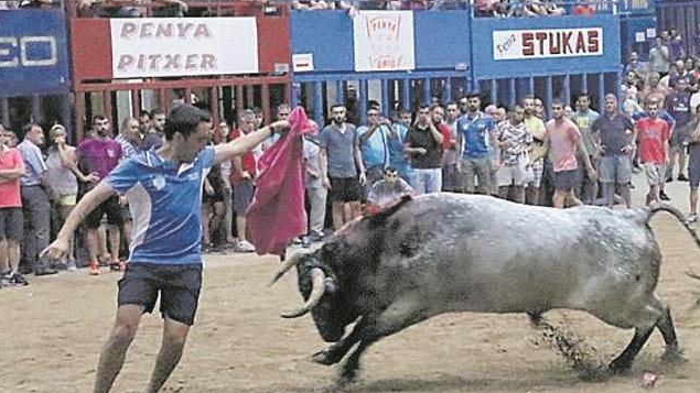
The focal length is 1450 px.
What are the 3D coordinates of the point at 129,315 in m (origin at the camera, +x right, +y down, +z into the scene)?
(-1.12, 0.60, 7.36)

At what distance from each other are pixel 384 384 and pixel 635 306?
5.06ft

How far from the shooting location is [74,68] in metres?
15.7

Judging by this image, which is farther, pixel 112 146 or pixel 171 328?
pixel 112 146

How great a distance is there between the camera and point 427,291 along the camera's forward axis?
828 cm

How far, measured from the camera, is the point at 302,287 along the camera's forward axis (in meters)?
8.49

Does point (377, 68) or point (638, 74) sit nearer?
point (377, 68)

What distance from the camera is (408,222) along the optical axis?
27.6ft

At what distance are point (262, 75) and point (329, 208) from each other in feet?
5.92

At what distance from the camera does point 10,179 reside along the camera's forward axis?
46.8ft

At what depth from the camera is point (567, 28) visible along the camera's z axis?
21.4 metres

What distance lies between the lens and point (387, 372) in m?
8.91

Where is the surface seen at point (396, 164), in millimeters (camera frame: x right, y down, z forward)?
(552, -381, 17244)

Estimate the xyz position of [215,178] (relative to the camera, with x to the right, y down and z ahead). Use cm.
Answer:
(-149, -20, 1607)

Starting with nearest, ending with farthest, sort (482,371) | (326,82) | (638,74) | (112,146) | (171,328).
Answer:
1. (171,328)
2. (482,371)
3. (112,146)
4. (326,82)
5. (638,74)

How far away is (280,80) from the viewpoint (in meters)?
17.6

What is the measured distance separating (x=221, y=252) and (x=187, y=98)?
1833 mm

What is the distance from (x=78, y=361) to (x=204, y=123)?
2.97 meters

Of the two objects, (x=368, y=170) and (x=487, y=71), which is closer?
(x=368, y=170)

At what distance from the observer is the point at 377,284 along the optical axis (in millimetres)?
8398

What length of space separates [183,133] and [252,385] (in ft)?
6.22

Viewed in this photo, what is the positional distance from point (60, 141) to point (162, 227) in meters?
7.71

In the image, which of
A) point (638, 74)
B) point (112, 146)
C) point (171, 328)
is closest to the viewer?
point (171, 328)
